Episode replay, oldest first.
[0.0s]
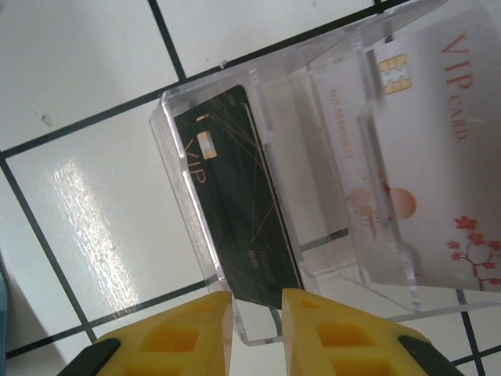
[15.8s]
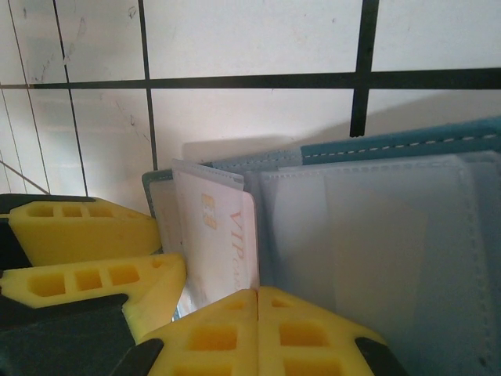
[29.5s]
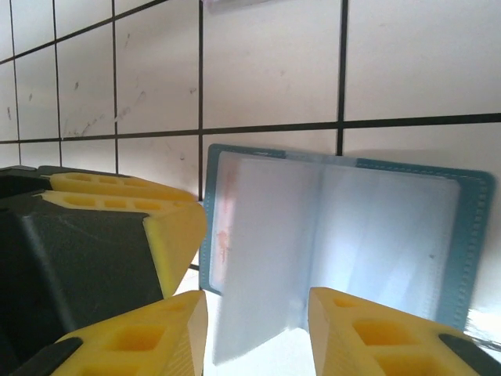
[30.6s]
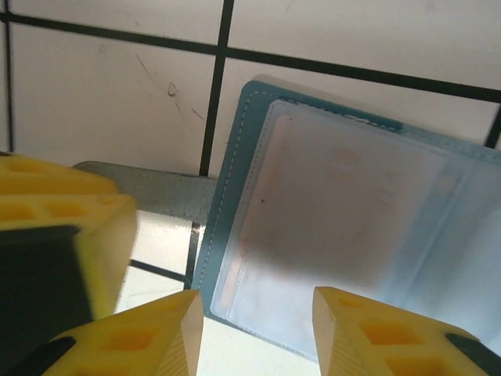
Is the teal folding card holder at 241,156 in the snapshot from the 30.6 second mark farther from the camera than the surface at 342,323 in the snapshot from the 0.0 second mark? Yes.
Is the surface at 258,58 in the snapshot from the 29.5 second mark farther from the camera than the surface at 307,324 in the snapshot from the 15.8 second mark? Yes.
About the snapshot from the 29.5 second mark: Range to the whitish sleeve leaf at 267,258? Around 0.190 m.
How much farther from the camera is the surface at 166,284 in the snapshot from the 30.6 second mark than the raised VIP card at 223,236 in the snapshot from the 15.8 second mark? 0.045 m.
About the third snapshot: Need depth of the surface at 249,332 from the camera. Around 0.209 m.
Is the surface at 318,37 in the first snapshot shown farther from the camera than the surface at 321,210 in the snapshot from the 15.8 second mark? Yes.
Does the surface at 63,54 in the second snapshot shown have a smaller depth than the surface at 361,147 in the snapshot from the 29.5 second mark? No.
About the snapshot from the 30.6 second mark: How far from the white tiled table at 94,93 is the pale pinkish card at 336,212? Around 0.113 m.
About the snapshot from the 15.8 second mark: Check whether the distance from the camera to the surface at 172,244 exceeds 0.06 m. Yes.
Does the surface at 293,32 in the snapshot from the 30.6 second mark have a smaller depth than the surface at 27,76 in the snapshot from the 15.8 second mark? Yes.
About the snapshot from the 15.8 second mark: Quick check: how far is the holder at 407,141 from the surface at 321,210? Around 0.026 m.
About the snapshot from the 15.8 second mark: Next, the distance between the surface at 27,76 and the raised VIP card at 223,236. Around 0.263 m.
